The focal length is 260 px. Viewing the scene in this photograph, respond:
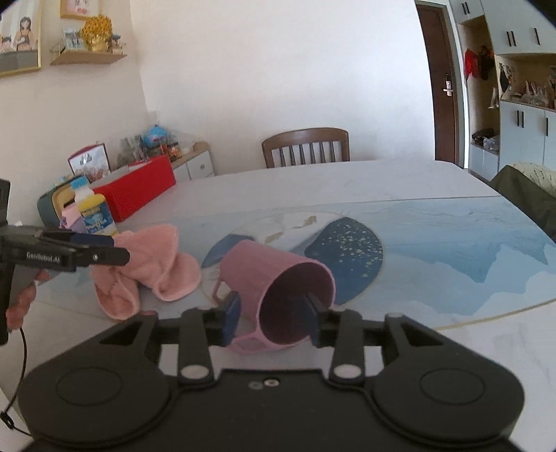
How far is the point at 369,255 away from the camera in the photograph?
0.311m

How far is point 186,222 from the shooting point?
20.43 inches

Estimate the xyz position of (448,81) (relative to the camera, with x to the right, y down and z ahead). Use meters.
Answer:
(2.002, -1.790, 2.062)

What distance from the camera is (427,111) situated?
1122 millimetres

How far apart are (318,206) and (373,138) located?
3.438ft

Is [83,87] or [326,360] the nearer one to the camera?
[326,360]

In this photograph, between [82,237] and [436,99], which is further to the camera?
[436,99]

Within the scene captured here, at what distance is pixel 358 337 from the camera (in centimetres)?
7.4

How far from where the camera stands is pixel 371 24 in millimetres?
943

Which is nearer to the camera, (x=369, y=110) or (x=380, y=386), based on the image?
(x=380, y=386)

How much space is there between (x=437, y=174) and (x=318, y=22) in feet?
3.576

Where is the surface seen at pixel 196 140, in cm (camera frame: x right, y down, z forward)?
(-45.8, -56.8, 140.2)

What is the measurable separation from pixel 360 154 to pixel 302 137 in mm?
340

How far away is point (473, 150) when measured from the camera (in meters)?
2.170

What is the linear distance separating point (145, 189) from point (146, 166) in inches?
2.75

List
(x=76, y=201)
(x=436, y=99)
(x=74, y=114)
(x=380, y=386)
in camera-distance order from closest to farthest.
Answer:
1. (x=380, y=386)
2. (x=76, y=201)
3. (x=74, y=114)
4. (x=436, y=99)

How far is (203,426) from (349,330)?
5.7 cm

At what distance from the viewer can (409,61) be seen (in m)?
1.003

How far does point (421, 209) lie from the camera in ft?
1.278

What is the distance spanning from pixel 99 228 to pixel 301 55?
1.248 metres

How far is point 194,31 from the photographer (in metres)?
1.074

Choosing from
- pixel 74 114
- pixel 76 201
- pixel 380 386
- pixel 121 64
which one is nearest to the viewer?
pixel 380 386

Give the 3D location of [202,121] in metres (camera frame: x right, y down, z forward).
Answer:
(-0.409, -0.666, 1.343)
